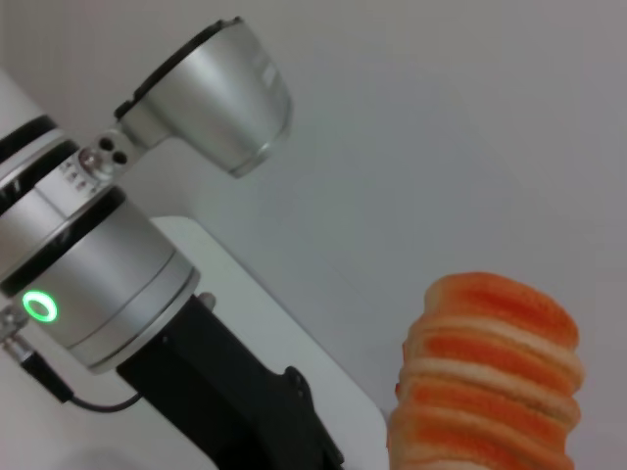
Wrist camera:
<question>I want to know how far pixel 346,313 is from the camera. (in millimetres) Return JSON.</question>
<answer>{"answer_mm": 519}</answer>
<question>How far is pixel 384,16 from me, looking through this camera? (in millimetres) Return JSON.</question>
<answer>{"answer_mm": 412}</answer>
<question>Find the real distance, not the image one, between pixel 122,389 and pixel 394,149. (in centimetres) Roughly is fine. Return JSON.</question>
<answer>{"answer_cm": 27}</answer>
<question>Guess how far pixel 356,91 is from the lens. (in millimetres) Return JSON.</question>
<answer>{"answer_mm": 453}</answer>
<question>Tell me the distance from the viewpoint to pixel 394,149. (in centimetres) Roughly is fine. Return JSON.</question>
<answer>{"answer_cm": 44}</answer>
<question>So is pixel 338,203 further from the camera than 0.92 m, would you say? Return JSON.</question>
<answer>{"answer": false}</answer>
